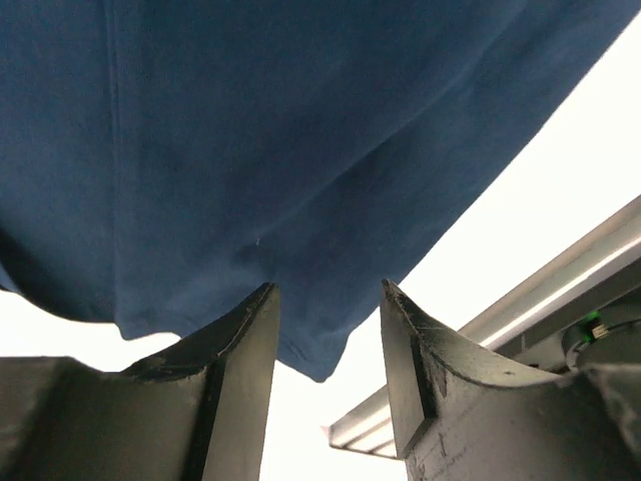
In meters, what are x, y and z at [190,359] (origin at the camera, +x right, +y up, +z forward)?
(-0.027, -0.023, 0.077)

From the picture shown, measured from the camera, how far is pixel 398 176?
0.137 m

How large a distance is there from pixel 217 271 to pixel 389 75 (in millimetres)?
109

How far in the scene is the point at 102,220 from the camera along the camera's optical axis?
0.548ft

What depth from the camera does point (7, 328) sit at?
0.261 meters

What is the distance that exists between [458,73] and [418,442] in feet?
0.307

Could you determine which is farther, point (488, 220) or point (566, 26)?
point (488, 220)

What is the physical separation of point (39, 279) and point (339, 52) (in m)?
0.186

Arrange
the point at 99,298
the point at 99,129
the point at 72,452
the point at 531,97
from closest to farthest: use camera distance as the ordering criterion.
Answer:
the point at 72,452 → the point at 531,97 → the point at 99,129 → the point at 99,298

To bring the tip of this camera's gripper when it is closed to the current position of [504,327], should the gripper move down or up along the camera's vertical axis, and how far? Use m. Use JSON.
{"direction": "down", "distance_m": 0.026}

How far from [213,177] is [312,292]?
0.069 meters

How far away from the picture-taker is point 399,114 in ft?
0.383

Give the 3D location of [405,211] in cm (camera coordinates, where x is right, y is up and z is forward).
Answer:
(3.0, 1.1, 14.7)

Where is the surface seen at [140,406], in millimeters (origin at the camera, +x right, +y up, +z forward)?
(-23, -20, 48)

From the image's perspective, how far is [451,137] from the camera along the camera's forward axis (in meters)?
0.124

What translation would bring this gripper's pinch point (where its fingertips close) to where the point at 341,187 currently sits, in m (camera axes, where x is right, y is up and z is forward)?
(0.005, 0.039, -0.006)

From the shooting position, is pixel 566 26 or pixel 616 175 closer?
pixel 566 26

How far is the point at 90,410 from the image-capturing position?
0.039 meters

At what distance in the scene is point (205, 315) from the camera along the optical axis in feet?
0.658

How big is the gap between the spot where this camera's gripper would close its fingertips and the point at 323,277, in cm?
2.6

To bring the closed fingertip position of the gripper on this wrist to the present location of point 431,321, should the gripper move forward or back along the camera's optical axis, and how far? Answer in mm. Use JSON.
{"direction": "back", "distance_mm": 47}

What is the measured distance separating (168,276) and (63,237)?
0.051 m

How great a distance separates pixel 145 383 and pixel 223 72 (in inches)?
3.79

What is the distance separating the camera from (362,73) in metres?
0.110

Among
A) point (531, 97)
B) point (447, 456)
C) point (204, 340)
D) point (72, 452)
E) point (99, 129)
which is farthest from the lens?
point (99, 129)

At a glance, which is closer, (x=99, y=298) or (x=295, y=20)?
(x=295, y=20)

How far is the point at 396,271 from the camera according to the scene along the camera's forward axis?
0.168 metres
